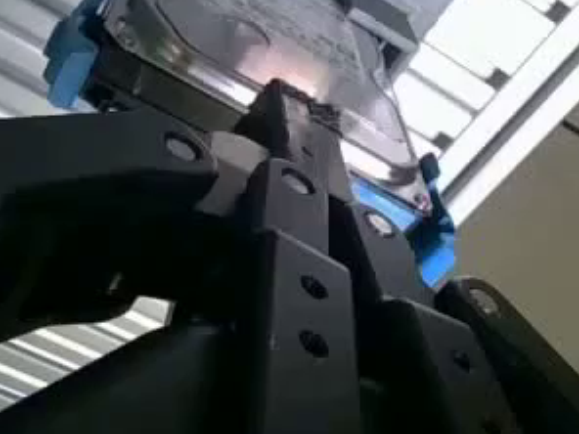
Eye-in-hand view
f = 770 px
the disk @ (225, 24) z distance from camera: 211 millimetres
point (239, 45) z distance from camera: 206 millimetres
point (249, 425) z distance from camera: 69 millimetres
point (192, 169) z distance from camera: 103 millimetres
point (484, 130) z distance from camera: 377 millimetres
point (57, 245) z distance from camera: 94 millimetres
